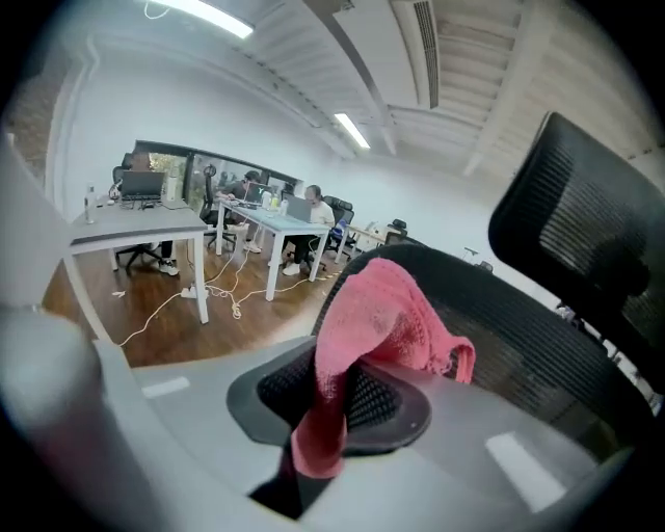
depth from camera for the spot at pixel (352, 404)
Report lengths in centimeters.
7.6 cm

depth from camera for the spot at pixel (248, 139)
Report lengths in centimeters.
210.4 cm

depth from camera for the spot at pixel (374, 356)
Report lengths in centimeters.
8.2 cm

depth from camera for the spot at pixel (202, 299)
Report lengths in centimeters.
87.1 cm

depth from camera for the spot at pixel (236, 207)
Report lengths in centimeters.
135.8 cm

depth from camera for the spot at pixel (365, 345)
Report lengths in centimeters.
7.9 cm

